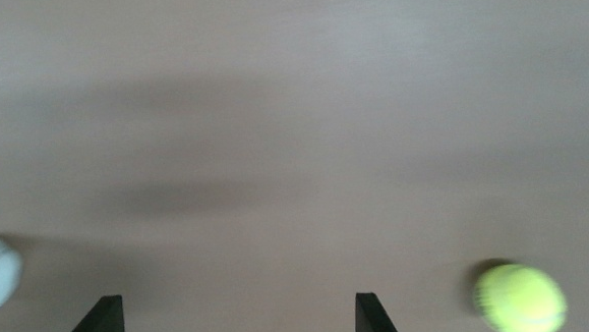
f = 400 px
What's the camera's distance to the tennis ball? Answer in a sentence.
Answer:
The scene depth at the tennis ball is 35.9 centimeters.
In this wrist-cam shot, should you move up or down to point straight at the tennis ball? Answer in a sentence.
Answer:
To line up on the tennis ball, the camera view shows the gripper should go down.
